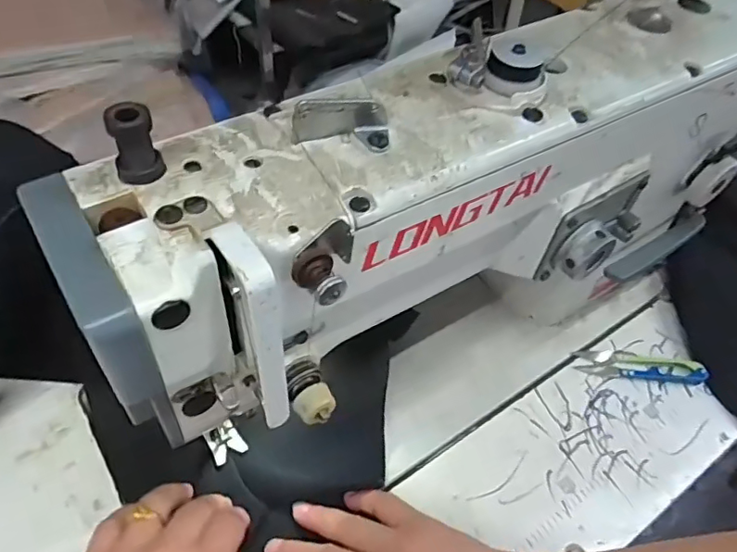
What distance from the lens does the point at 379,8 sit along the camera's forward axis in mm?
1419

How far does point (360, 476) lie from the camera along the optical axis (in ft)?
1.19

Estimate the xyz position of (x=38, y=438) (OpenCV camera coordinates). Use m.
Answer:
(-0.221, 0.109, 0.375)

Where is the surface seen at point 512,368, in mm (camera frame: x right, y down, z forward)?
(113, 72, 438)

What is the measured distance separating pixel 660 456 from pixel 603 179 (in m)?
0.22

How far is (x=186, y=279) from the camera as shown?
193mm

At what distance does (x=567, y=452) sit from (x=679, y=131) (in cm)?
23.4

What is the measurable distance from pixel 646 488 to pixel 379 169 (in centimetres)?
31.6

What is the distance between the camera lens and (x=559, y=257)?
0.34 metres

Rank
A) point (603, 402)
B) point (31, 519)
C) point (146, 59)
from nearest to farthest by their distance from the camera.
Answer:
1. point (31, 519)
2. point (603, 402)
3. point (146, 59)

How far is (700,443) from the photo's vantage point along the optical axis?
423mm

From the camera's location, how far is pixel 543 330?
0.47 m

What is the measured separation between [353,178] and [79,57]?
1.42m

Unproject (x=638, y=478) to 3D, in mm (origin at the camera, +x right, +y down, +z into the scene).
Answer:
(192, 144, 398)

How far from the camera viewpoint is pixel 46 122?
3.973 ft

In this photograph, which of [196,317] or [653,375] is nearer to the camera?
[196,317]

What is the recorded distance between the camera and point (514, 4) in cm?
68.8

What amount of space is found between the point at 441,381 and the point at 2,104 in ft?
4.06

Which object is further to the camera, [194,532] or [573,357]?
[573,357]

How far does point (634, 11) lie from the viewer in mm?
338

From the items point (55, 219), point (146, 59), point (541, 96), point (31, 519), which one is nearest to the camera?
point (55, 219)

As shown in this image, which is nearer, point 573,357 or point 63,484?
point 63,484

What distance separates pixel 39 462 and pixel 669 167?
1.558 feet
